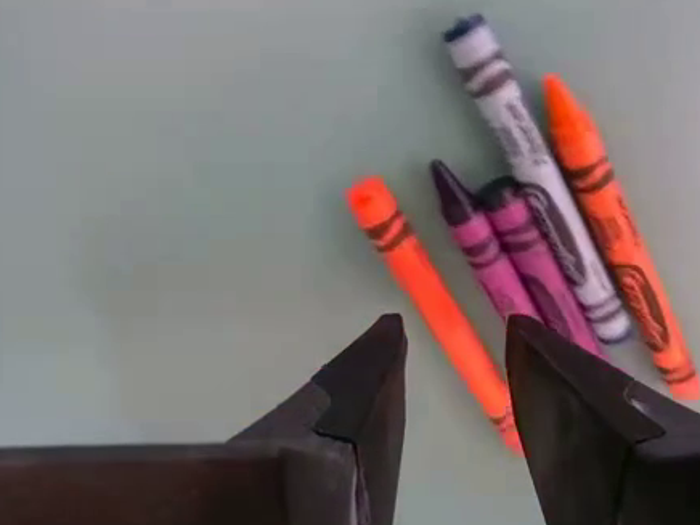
<question>Which way, left or right, should the robot turn its wrist to bring the orange crayon at pixel (583, 159) to the middle of the picture?
Options: right | left</question>
<answer>right</answer>
<question>For someone standing behind the camera and looking the same way, is the purple crayon at pixel (508, 211) to their left or right?
Options: right | left</question>
<answer>right</answer>
